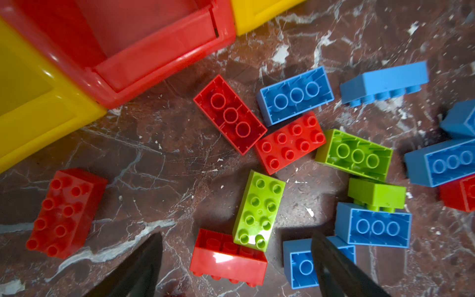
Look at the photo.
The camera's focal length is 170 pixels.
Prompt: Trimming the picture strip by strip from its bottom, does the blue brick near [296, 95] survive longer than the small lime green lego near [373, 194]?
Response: yes

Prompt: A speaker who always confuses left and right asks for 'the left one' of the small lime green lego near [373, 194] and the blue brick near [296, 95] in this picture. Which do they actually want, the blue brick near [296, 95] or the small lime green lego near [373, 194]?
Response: the small lime green lego

